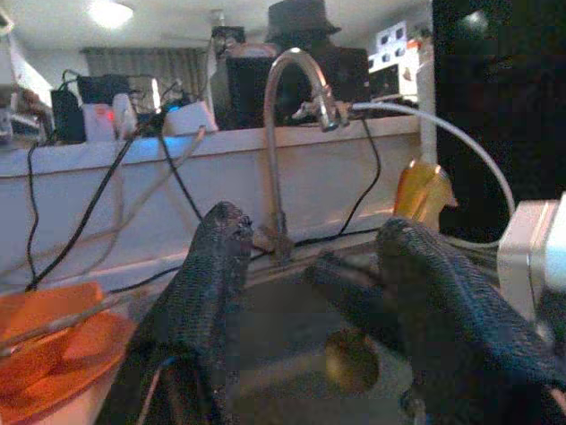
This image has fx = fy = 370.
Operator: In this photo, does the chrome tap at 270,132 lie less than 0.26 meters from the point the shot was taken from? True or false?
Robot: False
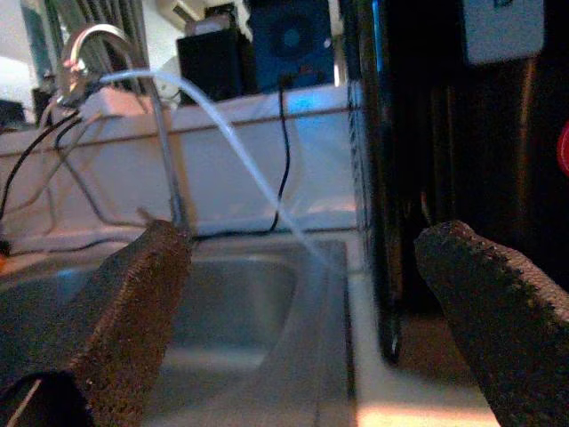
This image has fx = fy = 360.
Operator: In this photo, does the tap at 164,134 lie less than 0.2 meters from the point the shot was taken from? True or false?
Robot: False
